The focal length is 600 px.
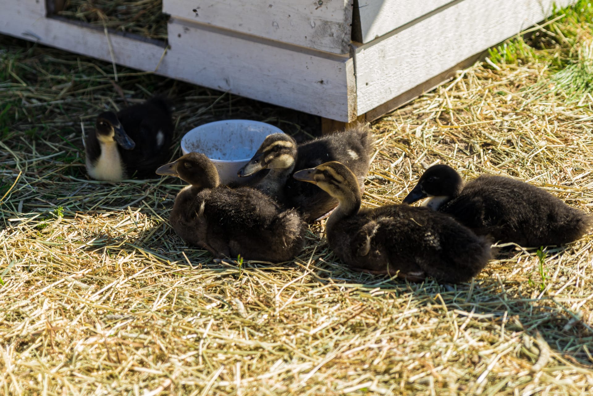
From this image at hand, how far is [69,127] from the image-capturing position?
587 cm

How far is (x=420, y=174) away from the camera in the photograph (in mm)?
4996

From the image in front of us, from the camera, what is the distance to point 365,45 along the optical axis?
4.95m

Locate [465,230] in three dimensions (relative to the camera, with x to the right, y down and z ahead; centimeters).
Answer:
(100, 19, 355)

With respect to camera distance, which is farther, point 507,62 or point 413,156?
point 507,62

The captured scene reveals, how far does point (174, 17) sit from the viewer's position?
18.7ft

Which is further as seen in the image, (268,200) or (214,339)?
(268,200)

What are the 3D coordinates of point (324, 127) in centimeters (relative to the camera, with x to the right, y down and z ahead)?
(26, -65, 552)

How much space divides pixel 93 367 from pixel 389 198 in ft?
8.25

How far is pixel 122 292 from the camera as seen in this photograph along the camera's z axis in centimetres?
366

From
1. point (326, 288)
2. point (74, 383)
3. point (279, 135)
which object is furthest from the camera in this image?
point (279, 135)

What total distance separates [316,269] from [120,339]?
1296mm

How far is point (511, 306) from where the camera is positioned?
3430 mm

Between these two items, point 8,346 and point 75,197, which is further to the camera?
point 75,197

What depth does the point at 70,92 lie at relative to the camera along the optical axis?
6.39 meters

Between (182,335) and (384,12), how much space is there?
311 centimetres

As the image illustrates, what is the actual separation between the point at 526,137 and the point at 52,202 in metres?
4.05

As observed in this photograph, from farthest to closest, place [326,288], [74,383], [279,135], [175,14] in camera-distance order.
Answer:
1. [175,14]
2. [279,135]
3. [326,288]
4. [74,383]

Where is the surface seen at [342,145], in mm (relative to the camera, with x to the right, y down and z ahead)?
(347, -396, 4520)

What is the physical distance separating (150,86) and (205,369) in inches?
162

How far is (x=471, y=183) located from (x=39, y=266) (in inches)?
115

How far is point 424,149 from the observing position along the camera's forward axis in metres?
5.28

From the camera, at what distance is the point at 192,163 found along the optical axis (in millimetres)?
4125
